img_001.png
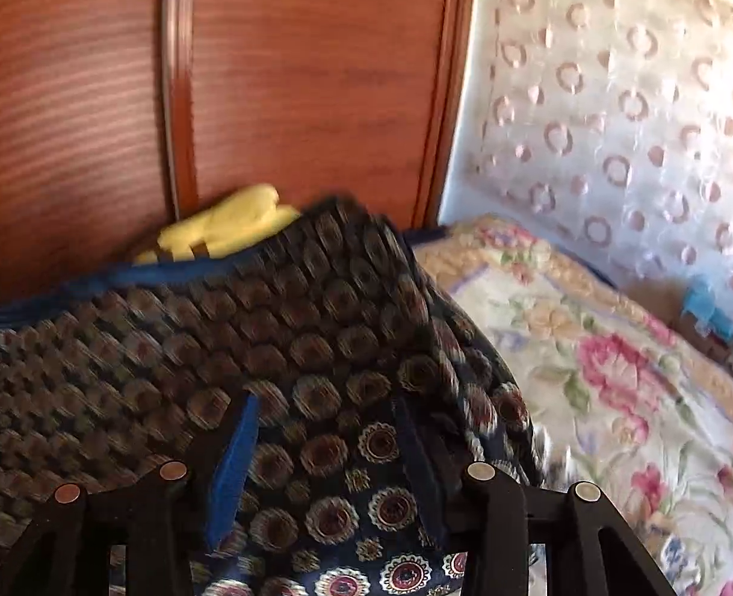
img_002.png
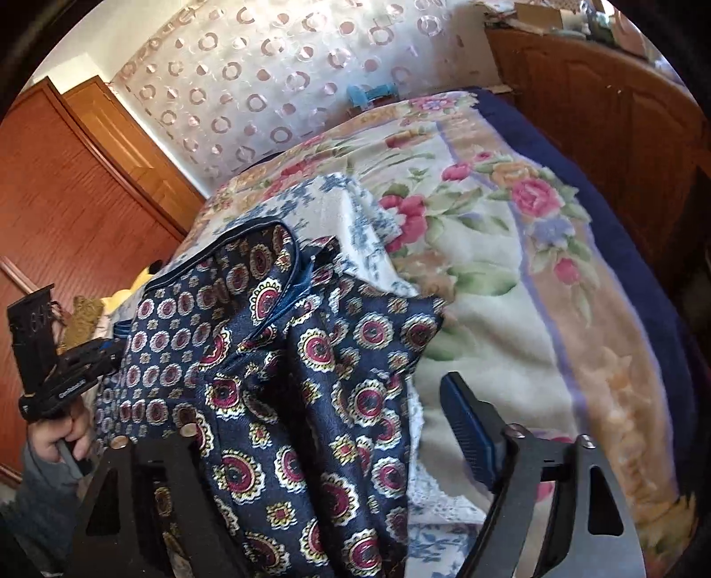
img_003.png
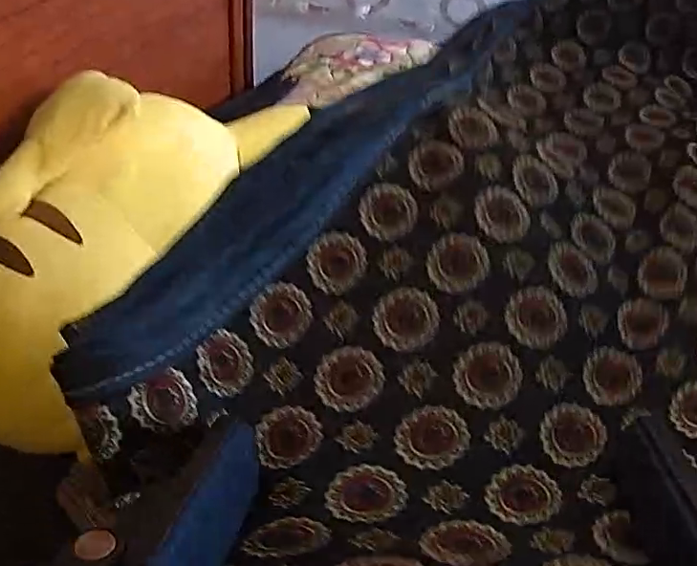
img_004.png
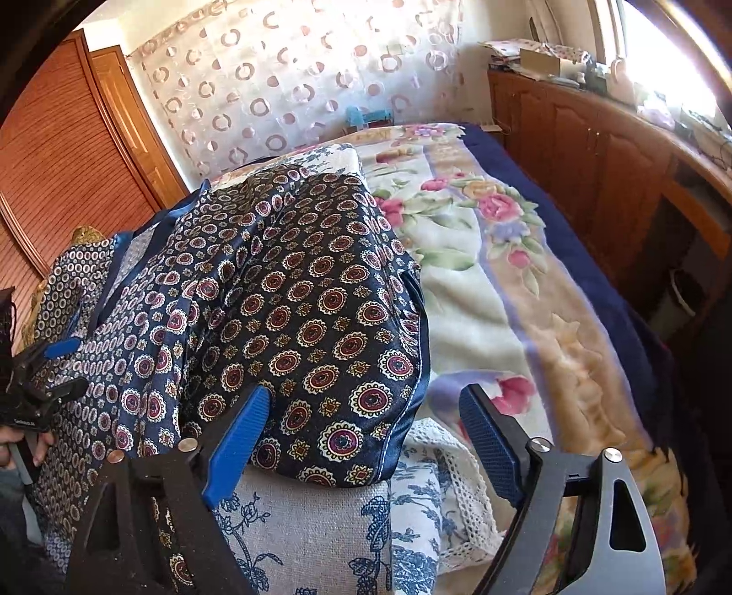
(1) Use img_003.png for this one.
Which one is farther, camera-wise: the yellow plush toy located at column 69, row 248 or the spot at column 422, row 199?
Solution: The yellow plush toy located at column 69, row 248
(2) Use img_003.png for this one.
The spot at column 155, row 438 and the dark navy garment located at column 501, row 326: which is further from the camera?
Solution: The dark navy garment located at column 501, row 326
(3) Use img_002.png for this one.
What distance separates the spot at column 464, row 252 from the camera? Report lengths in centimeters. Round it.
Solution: Approx. 41cm
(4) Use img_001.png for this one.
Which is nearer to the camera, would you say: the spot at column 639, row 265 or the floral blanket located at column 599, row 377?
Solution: The floral blanket located at column 599, row 377
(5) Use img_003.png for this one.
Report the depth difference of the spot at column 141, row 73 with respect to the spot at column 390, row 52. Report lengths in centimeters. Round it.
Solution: Approx. -40cm
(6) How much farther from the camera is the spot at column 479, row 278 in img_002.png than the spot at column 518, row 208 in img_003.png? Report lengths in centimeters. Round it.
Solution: 22cm
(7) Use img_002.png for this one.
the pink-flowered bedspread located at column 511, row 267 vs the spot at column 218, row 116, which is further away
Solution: The spot at column 218, row 116
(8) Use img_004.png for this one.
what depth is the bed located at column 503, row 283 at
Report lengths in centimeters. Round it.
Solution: Approx. 43cm
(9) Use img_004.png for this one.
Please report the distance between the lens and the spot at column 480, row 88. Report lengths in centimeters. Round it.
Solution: Approx. 129cm
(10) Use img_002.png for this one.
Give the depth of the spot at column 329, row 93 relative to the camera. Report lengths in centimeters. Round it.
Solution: Approx. 135cm
